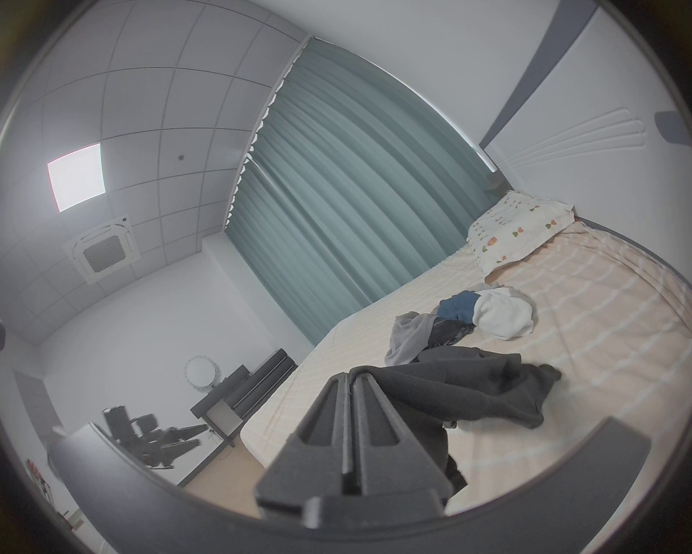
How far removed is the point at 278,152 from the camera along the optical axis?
1.874 m

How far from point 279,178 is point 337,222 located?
3.126ft

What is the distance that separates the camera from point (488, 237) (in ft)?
2.224

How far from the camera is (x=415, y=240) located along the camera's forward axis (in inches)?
63.36

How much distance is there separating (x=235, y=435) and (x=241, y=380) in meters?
0.818

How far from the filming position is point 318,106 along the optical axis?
56.63 inches

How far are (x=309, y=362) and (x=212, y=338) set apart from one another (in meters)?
2.141

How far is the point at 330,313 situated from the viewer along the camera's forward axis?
8.526 ft

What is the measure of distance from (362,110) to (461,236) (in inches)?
54.98

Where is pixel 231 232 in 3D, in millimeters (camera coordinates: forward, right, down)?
(3038, -2061, -819)

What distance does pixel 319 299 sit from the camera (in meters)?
2.580

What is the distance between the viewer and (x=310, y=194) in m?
1.935

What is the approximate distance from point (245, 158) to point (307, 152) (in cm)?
112.9

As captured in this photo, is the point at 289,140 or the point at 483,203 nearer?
the point at 483,203

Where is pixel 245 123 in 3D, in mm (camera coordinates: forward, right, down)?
(1673, -1197, -1842)

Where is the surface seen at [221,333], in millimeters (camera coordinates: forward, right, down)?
(2650, -2016, 906)

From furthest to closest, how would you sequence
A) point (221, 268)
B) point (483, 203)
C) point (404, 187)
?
point (221, 268)
point (404, 187)
point (483, 203)

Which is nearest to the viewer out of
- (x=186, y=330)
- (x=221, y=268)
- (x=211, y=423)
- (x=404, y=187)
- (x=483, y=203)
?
(x=483, y=203)

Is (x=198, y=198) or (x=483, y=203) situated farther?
(x=198, y=198)

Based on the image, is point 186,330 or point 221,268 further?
point 221,268

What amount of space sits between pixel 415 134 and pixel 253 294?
3.108 m

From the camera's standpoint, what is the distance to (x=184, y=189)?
5.836 feet

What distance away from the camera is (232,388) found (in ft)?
7.009
